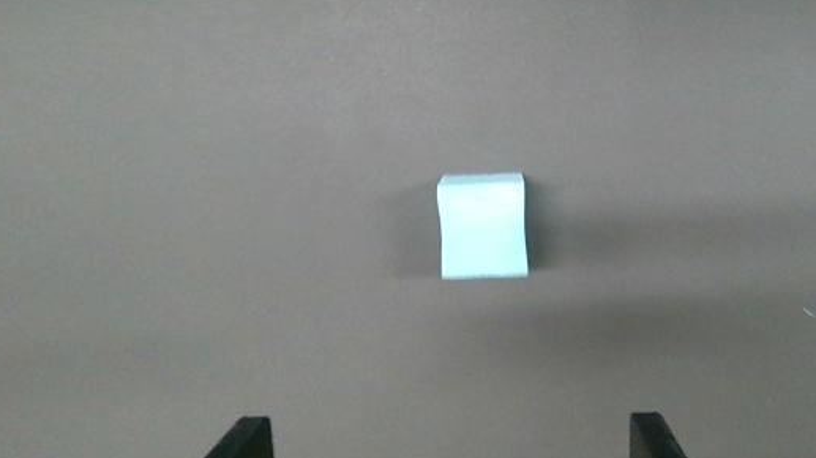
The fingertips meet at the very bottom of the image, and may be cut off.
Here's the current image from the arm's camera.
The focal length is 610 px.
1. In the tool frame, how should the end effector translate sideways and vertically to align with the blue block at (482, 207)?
right by 0.3 centimetres and up by 5.2 centimetres
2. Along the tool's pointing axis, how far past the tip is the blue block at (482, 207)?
23.8 centimetres
